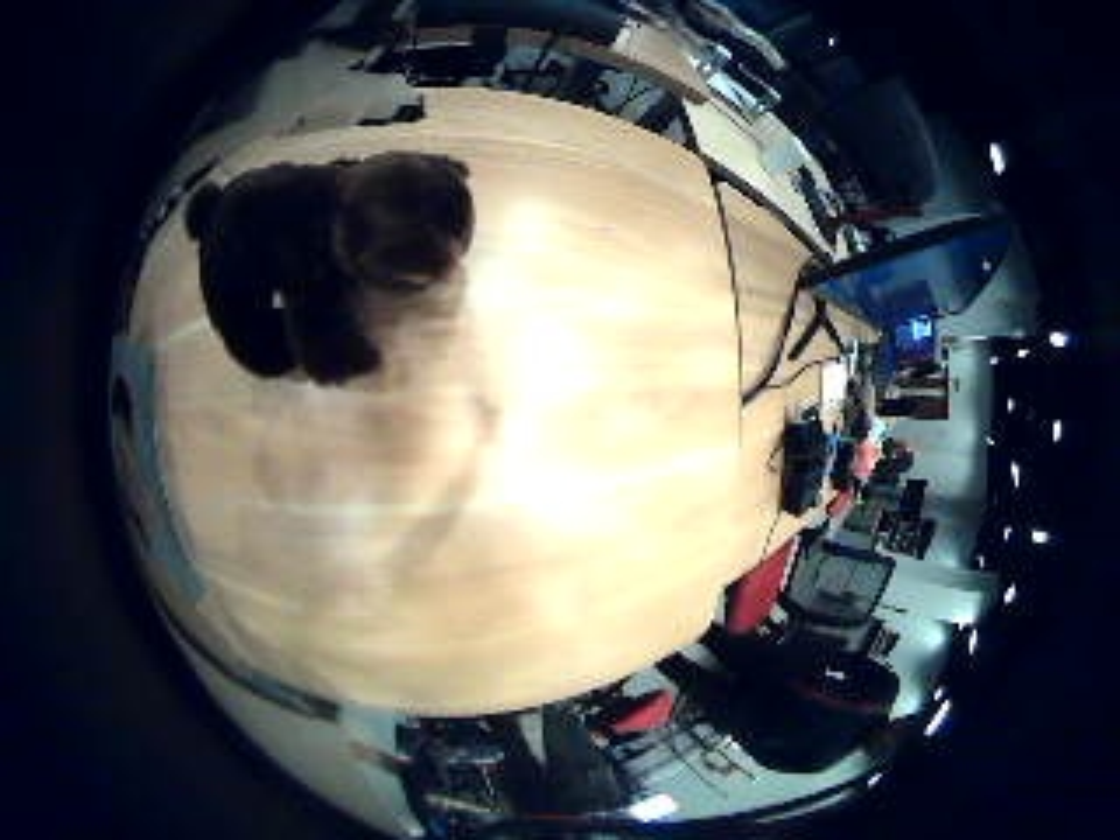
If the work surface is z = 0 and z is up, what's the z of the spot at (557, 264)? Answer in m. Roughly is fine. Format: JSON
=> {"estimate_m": 0.00}
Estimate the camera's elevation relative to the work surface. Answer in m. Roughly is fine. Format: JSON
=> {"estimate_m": 0.20}
